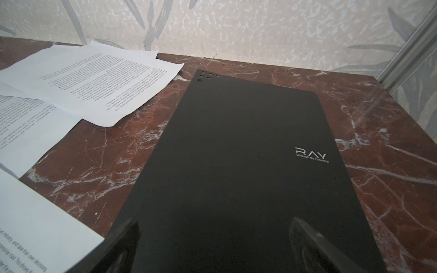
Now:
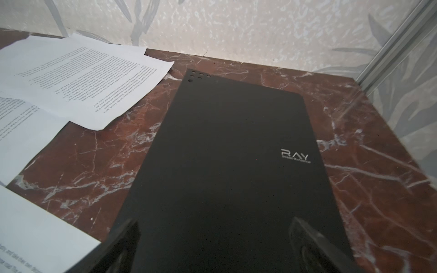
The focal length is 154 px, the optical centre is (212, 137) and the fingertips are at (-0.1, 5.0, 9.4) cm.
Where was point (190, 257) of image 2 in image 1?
[193, 257]
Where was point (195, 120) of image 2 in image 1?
[203, 118]
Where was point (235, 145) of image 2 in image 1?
[245, 143]
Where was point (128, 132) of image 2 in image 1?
[137, 130]
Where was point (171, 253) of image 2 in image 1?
[174, 252]
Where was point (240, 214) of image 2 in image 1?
[249, 215]
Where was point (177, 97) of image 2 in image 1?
[185, 96]
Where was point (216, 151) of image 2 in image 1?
[224, 149]
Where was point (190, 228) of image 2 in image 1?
[194, 227]
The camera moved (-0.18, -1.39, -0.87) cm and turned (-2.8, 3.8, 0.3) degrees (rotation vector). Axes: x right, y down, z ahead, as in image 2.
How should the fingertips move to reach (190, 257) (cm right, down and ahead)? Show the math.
Match in image 1: (193, 257)
Lens distortion: small, but non-square pixels can throw off triangulation
Depth ≈ 13.8 cm
Right of the camera ≈ -2.0 cm
Down from the camera ≈ 10.1 cm
Offset = (right, down, depth) - fingertips = (-2.0, 10.1, 13.8) - (-0.1, 5.0, 9.4) = (-1.9, 5.1, 4.4) cm
Between the fingers? no
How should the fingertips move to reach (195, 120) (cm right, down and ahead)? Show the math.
Match in image 1: (203, 118)
Lens distortion: small
Without the rotation = (203, 118) rotated by (2.8, -3.8, -0.3) degrees = (192, 110)
Disparity in y = 110 - 120 = -10 px
Pixels from centre = 110 - 137 = -27 px
Depth = (focal length * move down - pixels from centre * move ahead) / disparity = (154 * (-1.39) - (-27) * (-0.87)) / (-10) = (-214.06 - 23.49) / (-10) = -237.55 / (-10) = 23.8 cm
Right of the camera = (x - centre x) * depth / focal length = (195 - 212) * 23.8 / 154 = -2.6 cm
Down from the camera = (y - centre y) * depth / focal length = (120 - 137) * 23.8 / 154 = -2.6 cm
Offset = (right, down, depth) - fingertips = (-2.6, -2.6, 23.8) - (-0.1, 5.0, 9.4) = (-2.5, -7.6, 14.4) cm
Between the fingers? no
